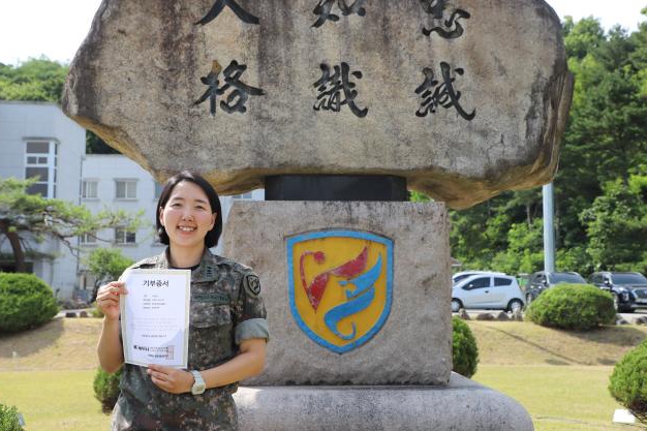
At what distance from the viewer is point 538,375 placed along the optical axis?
13035mm

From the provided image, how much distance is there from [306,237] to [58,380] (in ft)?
30.3

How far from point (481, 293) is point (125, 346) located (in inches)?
821

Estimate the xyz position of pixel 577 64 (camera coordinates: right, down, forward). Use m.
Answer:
(13.19, -7.85, 38.98)

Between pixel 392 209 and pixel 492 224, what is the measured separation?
36959 millimetres

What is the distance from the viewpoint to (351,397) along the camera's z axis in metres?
4.42

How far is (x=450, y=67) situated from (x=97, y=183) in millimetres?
35354

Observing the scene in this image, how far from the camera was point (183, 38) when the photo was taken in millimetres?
4981

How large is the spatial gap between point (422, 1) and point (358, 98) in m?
0.83

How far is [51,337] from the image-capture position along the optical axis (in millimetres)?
16148

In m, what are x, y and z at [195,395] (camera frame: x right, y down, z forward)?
(-0.44, 0.62, 2.57)

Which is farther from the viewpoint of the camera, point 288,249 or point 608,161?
point 608,161

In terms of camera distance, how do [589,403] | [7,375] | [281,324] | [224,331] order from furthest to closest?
[7,375]
[589,403]
[281,324]
[224,331]

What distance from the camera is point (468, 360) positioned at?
10342mm

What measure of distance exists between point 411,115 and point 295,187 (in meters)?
0.94

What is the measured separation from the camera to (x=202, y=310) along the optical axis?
2.64m

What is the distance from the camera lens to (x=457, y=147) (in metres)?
5.13

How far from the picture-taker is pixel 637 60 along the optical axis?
32.4 meters

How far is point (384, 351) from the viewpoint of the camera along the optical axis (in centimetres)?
483

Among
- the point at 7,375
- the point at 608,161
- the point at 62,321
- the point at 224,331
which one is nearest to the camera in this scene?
the point at 224,331

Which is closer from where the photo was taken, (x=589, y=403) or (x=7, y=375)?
(x=589, y=403)

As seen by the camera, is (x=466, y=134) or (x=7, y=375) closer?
(x=466, y=134)

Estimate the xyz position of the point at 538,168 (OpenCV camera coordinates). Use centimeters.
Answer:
(158, -34, 549)
